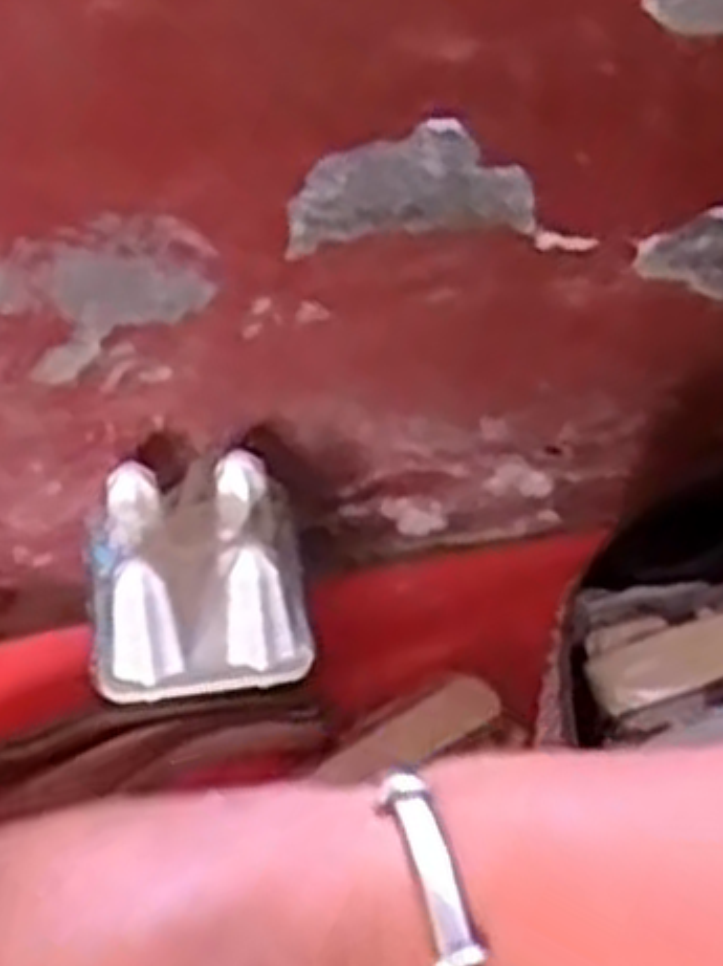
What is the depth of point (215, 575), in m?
0.89
